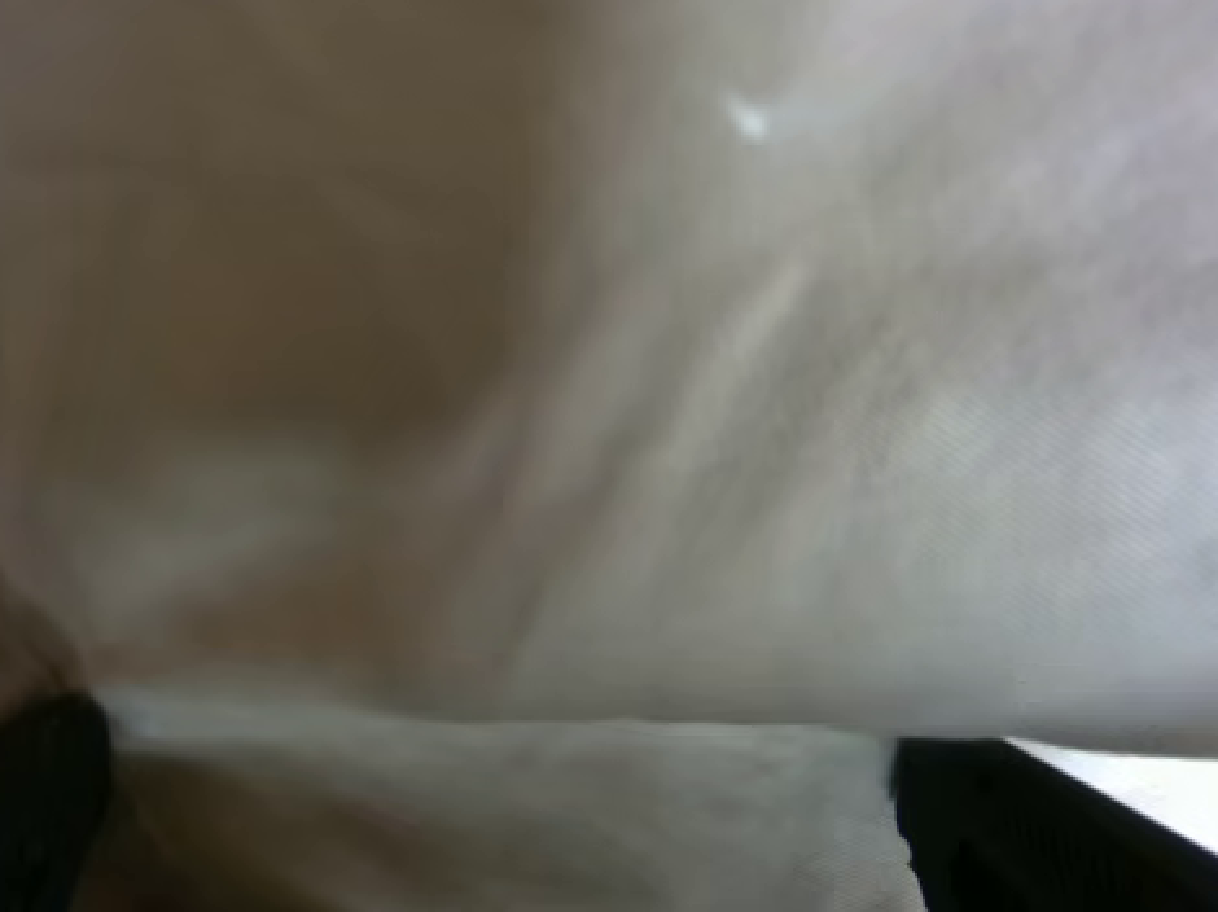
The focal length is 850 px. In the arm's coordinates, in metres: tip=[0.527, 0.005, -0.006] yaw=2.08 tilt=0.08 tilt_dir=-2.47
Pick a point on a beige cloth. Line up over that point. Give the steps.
Beige cloth: pixel (529, 351)
Where the gripper would land: (497, 742)
Error right in the picture: about 0.003 m
Error up in the picture: about 0.046 m
Picture right, in the arm's axes = (cos(yaw), sin(yaw)) = (cos(2.08), sin(2.08)) = (-0.487, 0.873)
Picture up, in the arm's axes = (-sin(yaw), cos(yaw)) = (-0.873, -0.487)
Move = error right * picture right + error up * picture up = 0.003 * (-0.487, 0.873) + 0.046 * (-0.873, -0.487) = (-0.042, -0.020) m
New position = tip + move = (0.527, 0.005) + (-0.042, -0.020) = (0.485, -0.015) m
Length of the move = sqrt((-0.042)^2 + (-0.020)^2) = 0.047 m
Lined up already (within 0.02 m)? 0.047 >= 0.02, so no
